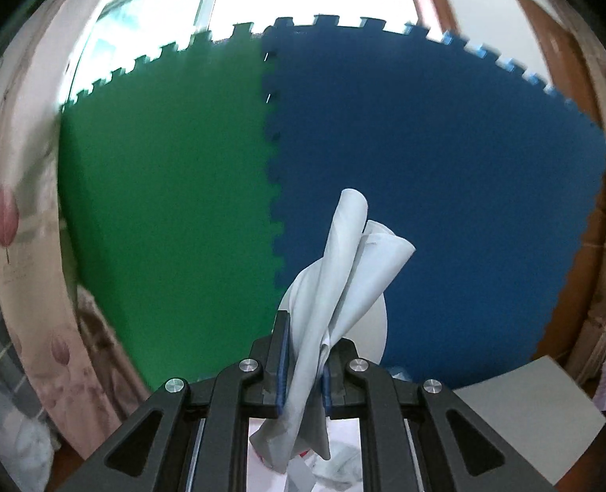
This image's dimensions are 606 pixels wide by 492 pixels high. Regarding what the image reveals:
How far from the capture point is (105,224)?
46.4 centimetres

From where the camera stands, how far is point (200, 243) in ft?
1.556

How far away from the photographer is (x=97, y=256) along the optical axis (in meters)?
0.490

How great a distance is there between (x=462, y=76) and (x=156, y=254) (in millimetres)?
748

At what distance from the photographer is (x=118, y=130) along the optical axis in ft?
1.236

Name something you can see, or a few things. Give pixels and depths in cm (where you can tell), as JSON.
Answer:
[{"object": "floral curtain", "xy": [14, 225]}, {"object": "blue foam mat", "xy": [444, 166], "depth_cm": 38.5}, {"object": "grey box", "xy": [531, 414]}, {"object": "green foam mat", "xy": [168, 185], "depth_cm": 43.1}]

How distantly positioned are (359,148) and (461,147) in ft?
0.678

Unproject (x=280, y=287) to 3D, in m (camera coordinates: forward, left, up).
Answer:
(0.504, 0.047, -0.088)

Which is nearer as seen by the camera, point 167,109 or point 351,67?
point 351,67

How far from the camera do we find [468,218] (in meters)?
0.423

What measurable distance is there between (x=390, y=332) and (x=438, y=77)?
55.7 centimetres

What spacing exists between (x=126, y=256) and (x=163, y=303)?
153 mm

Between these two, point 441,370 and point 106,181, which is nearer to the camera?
point 106,181

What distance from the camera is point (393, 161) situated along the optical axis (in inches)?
15.34

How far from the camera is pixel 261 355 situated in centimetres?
8.7

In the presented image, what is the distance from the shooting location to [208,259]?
0.485 metres

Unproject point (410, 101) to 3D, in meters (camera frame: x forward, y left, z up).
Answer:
(0.336, -0.185, 0.253)
